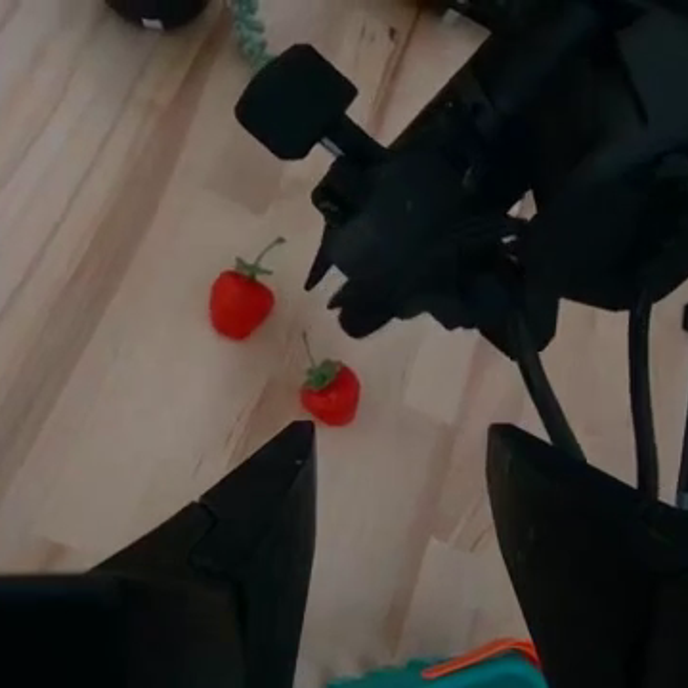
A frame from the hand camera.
Can you tell me the distance from the gripper's fingers to the small red toy strawberry located at (241,297) in mm? No need to be exact.
294mm
